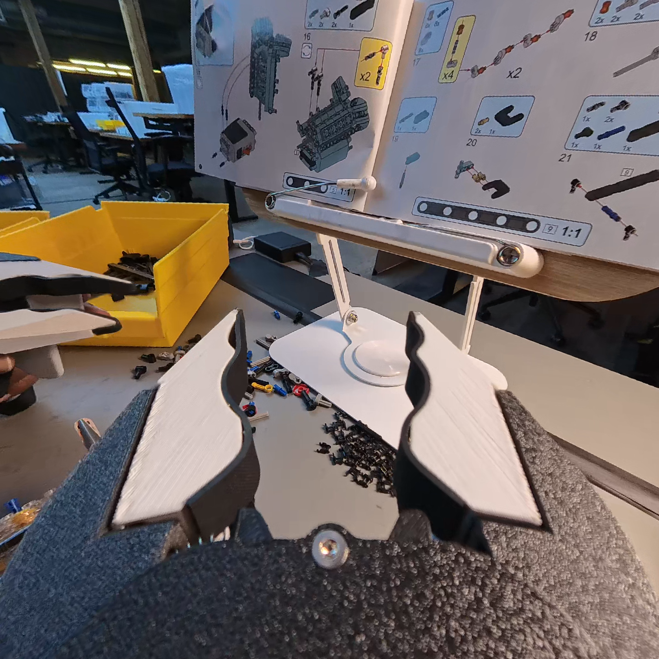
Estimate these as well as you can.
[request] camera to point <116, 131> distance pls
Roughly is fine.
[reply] Around 4.1 m.
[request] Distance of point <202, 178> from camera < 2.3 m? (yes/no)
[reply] no
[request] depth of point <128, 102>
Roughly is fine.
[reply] Close to 3.3 m.
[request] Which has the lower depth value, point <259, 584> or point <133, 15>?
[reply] Looks like point <259, 584>.
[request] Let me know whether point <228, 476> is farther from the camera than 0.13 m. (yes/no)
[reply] no
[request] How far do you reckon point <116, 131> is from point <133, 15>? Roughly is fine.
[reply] Around 1.4 m.
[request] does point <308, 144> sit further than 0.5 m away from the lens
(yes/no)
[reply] no
